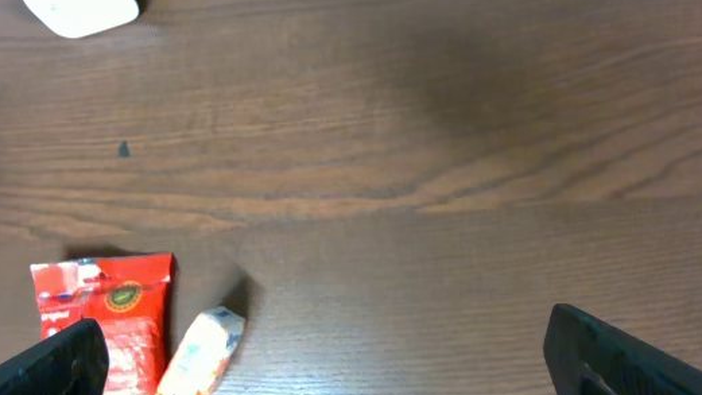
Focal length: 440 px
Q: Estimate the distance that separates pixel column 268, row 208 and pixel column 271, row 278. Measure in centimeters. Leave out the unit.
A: 5.8
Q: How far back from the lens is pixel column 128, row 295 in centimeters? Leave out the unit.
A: 33.3
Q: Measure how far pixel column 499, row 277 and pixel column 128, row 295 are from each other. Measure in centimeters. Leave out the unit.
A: 28.8
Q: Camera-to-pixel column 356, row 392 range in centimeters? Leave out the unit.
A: 33.3
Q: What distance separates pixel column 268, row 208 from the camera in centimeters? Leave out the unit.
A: 36.3
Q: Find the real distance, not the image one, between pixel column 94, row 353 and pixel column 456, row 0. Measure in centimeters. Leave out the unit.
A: 38.9
